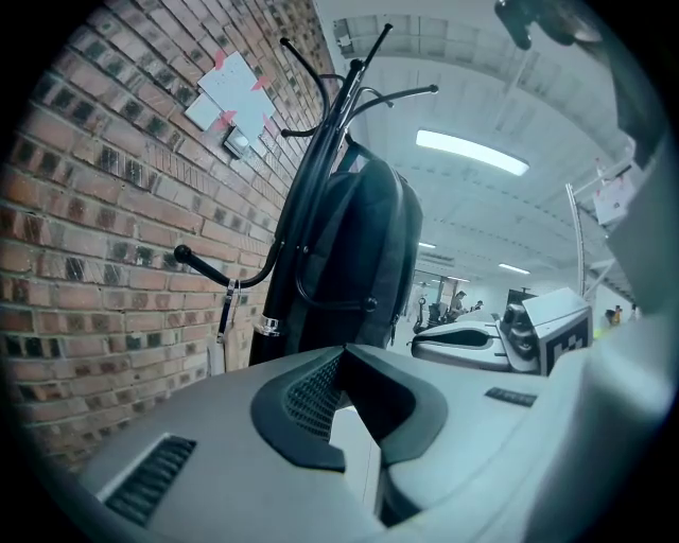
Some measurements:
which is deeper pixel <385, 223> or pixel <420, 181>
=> pixel <420, 181>
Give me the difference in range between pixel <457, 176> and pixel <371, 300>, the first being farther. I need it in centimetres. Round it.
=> ~166 centimeters
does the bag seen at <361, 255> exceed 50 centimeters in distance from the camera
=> no
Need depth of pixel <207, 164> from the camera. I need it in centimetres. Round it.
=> ~34 centimeters
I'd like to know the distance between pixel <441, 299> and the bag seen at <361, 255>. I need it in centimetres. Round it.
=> ~462 centimeters
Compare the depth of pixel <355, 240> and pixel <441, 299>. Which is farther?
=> pixel <441, 299>
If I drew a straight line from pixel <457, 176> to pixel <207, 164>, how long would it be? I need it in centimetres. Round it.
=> ~279 centimeters
